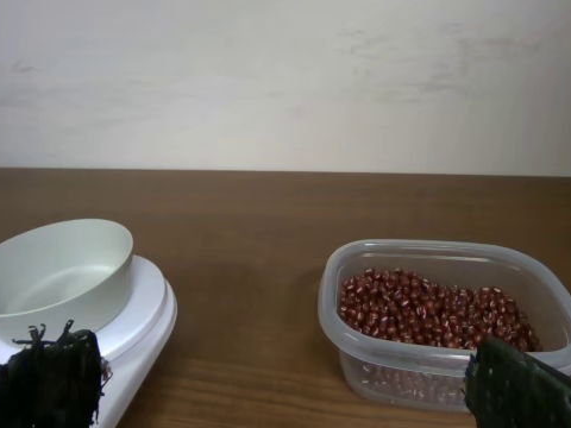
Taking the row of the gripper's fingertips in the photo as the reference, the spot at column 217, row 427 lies below it.
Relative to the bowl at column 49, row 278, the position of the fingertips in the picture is lower.
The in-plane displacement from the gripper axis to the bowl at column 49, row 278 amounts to 0.214 meters left and 0.121 meters down.
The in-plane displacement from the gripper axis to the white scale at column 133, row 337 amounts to 0.118 meters left and 0.131 meters down.
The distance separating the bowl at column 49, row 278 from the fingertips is 0.323 meters.
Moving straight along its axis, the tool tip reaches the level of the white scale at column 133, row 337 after 0.149 meters.
